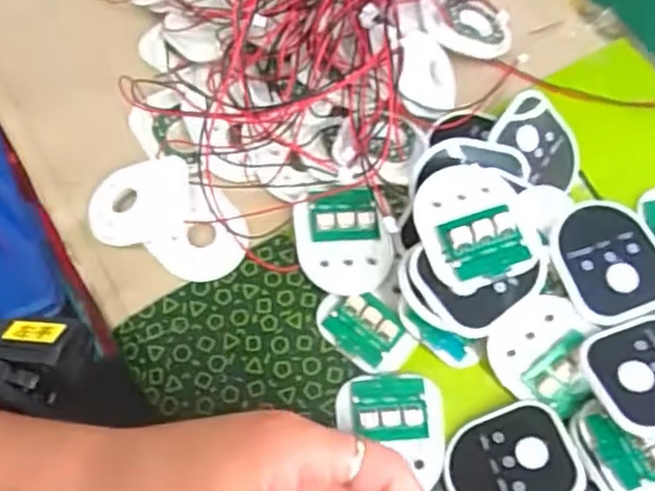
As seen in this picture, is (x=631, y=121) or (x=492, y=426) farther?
(x=631, y=121)

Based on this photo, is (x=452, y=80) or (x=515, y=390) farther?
(x=452, y=80)

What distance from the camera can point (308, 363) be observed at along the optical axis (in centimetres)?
33.9

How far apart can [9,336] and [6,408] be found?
3.1cm

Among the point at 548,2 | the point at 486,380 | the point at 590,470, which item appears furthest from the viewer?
the point at 548,2

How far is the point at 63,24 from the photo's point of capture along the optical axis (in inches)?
17.20

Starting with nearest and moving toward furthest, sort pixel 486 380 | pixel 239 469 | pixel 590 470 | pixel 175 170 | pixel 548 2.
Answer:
pixel 239 469 → pixel 590 470 → pixel 486 380 → pixel 175 170 → pixel 548 2

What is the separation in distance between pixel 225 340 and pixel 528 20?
0.860 feet

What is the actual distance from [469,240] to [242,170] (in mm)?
138

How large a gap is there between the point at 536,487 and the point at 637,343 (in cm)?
7.6

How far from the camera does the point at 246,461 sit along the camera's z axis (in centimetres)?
25.6

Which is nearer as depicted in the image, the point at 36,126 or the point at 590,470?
the point at 590,470

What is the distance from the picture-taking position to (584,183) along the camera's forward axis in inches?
14.80

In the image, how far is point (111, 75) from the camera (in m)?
0.413

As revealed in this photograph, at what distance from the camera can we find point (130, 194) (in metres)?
0.369

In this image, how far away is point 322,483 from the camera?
0.262 m

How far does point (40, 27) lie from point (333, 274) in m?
0.254

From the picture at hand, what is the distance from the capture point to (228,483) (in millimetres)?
251

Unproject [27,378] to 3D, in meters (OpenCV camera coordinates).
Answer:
(-0.128, 0.057, 0.297)

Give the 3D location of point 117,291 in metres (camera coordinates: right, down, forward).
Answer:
(-0.108, 0.024, 0.357)

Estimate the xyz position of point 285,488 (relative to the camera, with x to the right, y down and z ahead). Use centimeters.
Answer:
(-1.6, 9.1, 25.7)

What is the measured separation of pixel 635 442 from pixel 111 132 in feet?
1.034

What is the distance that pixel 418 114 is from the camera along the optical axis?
0.369 meters
